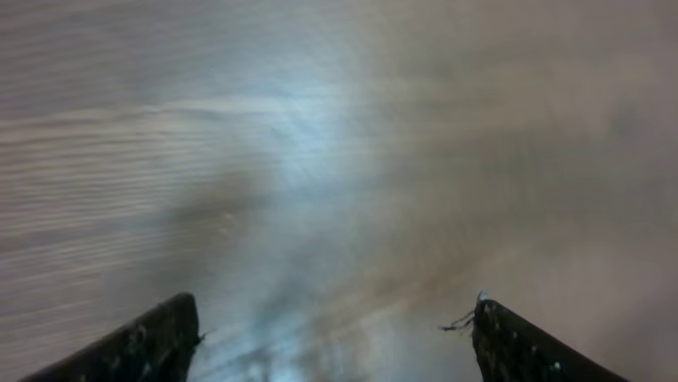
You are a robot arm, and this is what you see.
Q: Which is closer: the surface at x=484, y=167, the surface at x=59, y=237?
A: surface at x=59, y=237
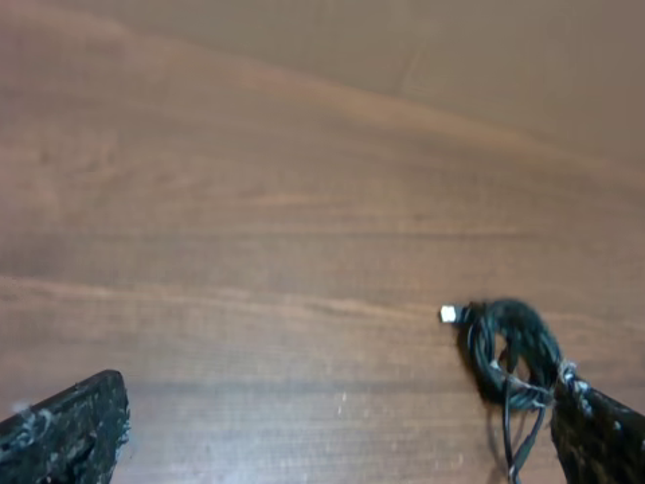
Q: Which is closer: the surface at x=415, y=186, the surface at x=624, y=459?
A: surface at x=624, y=459
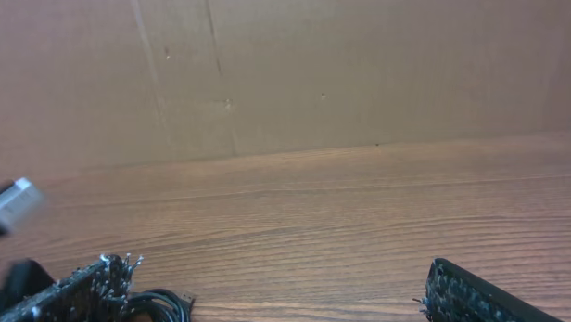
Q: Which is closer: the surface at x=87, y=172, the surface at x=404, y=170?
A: surface at x=404, y=170
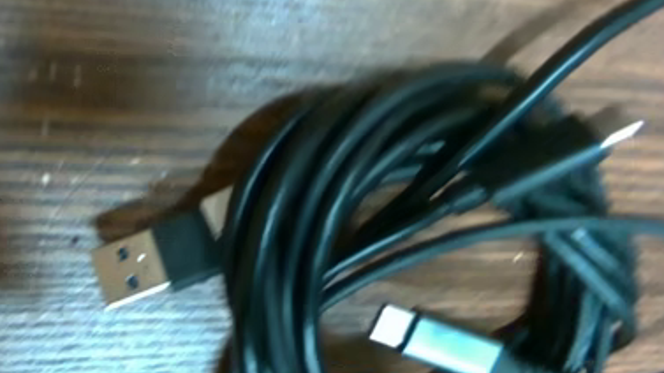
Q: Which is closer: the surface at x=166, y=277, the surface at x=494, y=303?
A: surface at x=166, y=277
